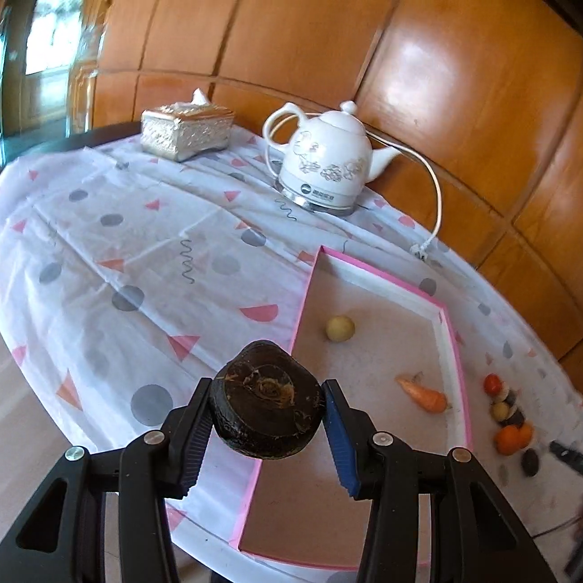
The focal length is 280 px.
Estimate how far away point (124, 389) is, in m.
0.18
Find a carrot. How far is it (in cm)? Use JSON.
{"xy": [424, 395], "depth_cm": 22.3}
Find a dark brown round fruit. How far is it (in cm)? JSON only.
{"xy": [267, 408], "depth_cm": 9.7}
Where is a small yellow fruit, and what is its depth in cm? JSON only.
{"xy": [340, 329], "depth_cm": 24.1}
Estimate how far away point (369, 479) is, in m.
0.06
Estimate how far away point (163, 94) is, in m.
0.62
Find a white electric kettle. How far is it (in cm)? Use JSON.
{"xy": [325, 161], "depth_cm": 37.3}
